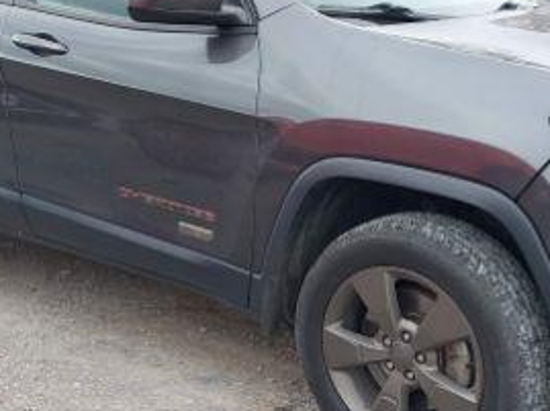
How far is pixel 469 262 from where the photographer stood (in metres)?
2.73

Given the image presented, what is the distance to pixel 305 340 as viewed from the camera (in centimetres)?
315

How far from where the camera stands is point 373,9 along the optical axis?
3.27m

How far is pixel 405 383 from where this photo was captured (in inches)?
116

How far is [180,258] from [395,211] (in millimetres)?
760

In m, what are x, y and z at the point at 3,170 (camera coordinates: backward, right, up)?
(-3.99, -1.02, 0.13)

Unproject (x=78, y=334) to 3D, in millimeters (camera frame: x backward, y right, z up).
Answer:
(-4148, -770, -509)

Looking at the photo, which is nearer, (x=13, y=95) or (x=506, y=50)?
(x=506, y=50)

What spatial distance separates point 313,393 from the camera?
3212 mm

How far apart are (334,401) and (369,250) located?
20.5 inches

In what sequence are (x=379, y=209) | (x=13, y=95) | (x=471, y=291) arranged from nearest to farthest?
(x=471, y=291) < (x=379, y=209) < (x=13, y=95)

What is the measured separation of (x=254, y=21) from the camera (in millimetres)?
3174

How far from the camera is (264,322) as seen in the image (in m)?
3.30

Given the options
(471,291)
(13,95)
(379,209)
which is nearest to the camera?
(471,291)

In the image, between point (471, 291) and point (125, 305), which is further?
point (125, 305)

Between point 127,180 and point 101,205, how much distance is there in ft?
0.61

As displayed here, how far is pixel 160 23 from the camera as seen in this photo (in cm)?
324

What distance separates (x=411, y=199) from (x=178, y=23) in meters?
0.89

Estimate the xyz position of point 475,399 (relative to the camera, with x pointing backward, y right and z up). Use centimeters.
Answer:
(-279, 54, -53)

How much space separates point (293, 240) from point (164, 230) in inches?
20.8

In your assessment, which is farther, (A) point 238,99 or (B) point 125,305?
(B) point 125,305

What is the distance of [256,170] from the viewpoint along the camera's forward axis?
3159mm

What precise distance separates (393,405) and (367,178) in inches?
26.0
